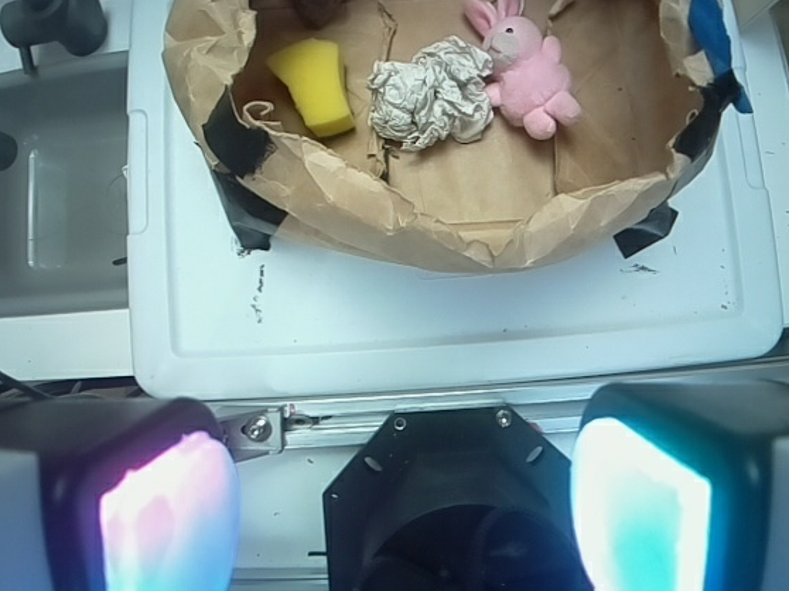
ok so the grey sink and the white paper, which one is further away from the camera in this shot the grey sink
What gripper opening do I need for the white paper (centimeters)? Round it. approx. 7 cm
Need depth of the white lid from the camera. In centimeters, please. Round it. approx. 28 cm
